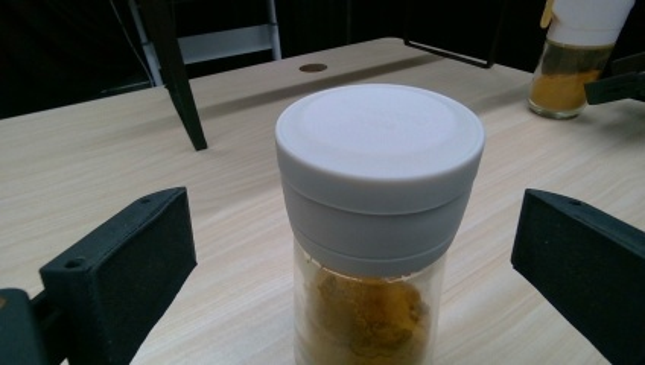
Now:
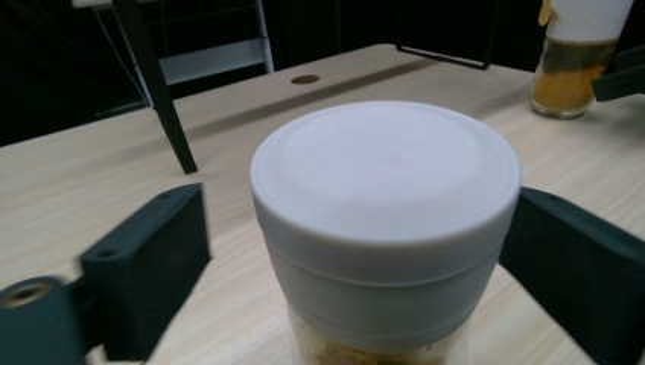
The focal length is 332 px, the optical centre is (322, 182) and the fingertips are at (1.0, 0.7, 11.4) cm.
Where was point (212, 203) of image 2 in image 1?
[220, 178]
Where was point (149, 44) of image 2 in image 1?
[169, 22]
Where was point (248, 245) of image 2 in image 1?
[253, 217]
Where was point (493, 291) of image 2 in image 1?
[476, 267]
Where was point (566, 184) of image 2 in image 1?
[553, 179]
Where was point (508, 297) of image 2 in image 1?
[489, 272]
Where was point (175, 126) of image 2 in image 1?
[189, 105]
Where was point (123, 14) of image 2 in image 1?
out of view
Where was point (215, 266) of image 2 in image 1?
[222, 234]
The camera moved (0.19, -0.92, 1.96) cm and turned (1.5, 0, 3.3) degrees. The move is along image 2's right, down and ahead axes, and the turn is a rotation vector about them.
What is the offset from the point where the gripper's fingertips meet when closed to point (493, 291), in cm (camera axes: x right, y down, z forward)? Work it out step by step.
Match in image 1: (476, 267)
Lens distortion: small
Without the rotation = (476, 267) rotated by (-1.5, 0, -3.3) degrees = (482, 267)
Shift in y = 267 - 291 = -24 px
Pixels from centre = 267 - 182 = 85 px
Depth = (focal length · move down - pixels from centre · move ahead) / shift = (332 · (-0.92) - 85 · 1.96) / (-24) = (-305.44 - 166.6) / (-24) = -472.04 / (-24) = 19.7 cm
Right of the camera ≈ 10.3 cm
Down from the camera ≈ 6.5 cm
From the fingertips = (right, down, depth) - fingertips = (10.3, 6.5, 19.7) - (1.0, 0.7, 11.4) = (9.3, 5.8, 8.3) cm
Would the fingertips close on that exact spot? no
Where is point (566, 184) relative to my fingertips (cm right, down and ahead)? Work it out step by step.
Match in image 1: (553, 179)
Lens distortion: small, but the point shifts too little to triangulate reliably
Depth by eye ≈ 26.9 cm
Right of the camera ≈ 20.0 cm
Down from the camera ≈ 0.2 cm
From the fingertips = (right, down, depth) - fingertips = (20.0, 0.2, 26.9) - (1.0, 0.7, 11.4) = (19.0, -0.5, 15.5) cm
Would the fingertips close on that exact spot? no
